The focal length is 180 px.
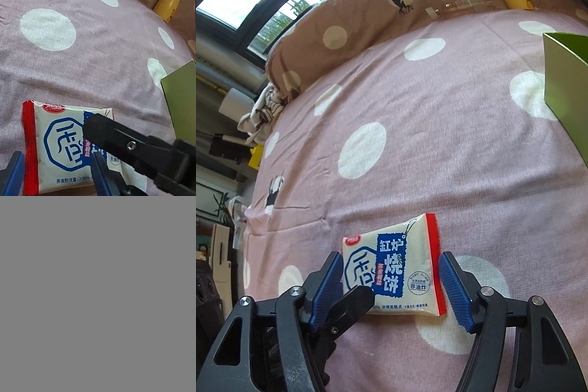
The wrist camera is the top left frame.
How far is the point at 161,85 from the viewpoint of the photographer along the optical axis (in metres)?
0.281

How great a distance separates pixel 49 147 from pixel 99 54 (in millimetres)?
133

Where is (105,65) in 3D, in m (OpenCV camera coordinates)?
(0.010, -0.038, 0.207)

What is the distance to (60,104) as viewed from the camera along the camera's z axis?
147mm

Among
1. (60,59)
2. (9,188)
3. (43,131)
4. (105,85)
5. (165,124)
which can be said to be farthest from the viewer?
(165,124)

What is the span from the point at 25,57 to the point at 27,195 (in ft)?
0.378

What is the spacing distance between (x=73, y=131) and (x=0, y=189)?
0.233 ft

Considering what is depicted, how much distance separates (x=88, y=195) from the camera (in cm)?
12.6

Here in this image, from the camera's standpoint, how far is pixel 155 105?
24.0 centimetres

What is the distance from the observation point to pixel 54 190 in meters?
0.105

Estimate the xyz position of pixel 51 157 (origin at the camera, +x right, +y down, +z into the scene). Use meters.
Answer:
(-0.031, 0.041, 0.110)

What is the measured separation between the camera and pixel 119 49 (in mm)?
242

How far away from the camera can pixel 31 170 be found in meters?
0.101

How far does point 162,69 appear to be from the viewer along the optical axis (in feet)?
1.015

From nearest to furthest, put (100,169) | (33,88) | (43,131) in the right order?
(100,169) < (43,131) < (33,88)

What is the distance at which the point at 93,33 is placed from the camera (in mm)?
222

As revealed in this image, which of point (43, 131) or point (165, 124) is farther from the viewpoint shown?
point (165, 124)

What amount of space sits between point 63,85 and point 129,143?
0.092 m

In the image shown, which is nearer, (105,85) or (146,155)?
(146,155)

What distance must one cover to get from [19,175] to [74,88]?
0.317ft

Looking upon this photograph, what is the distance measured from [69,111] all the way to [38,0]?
0.152 m

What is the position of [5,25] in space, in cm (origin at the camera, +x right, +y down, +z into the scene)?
(-8.6, -7.4, 14.3)

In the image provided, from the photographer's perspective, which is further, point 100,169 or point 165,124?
point 165,124
